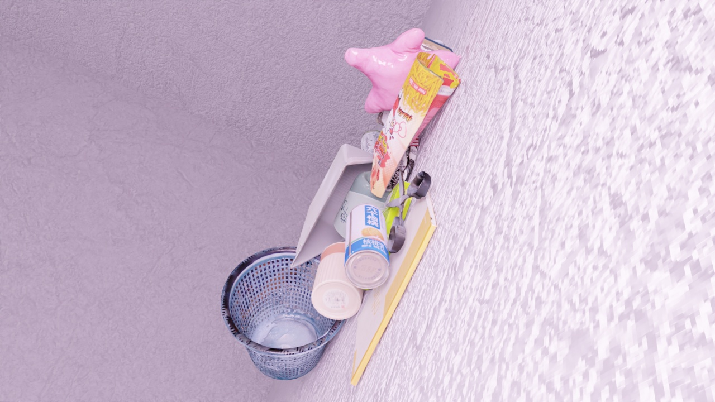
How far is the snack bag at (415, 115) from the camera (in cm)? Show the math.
Opposite edges: (452, 68), (370, 189)
Actual span ≈ 22.2 cm
Apparent span = √((452 − 370)² + (189 − 68)²) = 146 px
Focal length ≈ 510 px
Distance = focal length × actual span / apparent span = 510 × 22.2 / 146 = 77.5 cm
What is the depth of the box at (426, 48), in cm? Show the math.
Opposite edges: (448, 46), (376, 121)
Actual span ≈ 18.9 cm
Apparent span = √((448 − 376)² + (121 − 46)²) = 104 px
Distance = focal length × actual span / apparent span = 510 × 18.9 / 104 = 92.7 cm
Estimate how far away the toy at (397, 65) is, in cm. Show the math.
Opposite edges: (367, 96), (460, 58)
Actual span ≈ 16.5 cm
Apparent span = √((460 − 367)² + (96 − 58)²) = 100 px
Distance = focal length × actual span / apparent span = 510 × 16.5 / 100 = 84.2 cm
